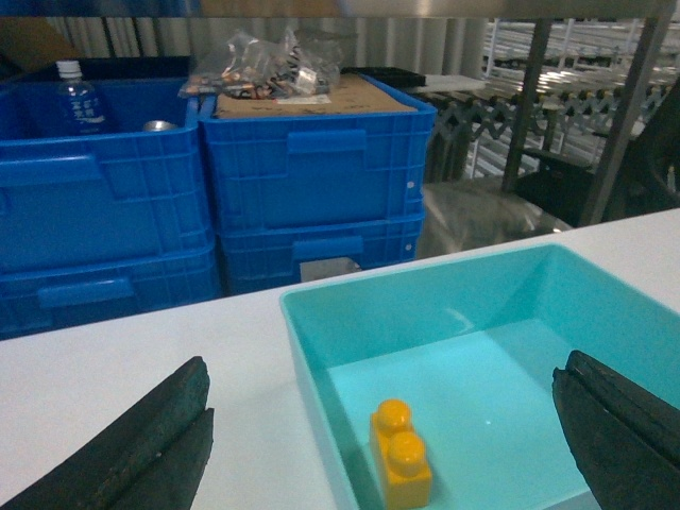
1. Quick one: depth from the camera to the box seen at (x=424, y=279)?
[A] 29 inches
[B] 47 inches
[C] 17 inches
C
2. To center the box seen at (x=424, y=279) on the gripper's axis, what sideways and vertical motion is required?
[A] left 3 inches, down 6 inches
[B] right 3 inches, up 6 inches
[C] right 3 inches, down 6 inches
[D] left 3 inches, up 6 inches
C
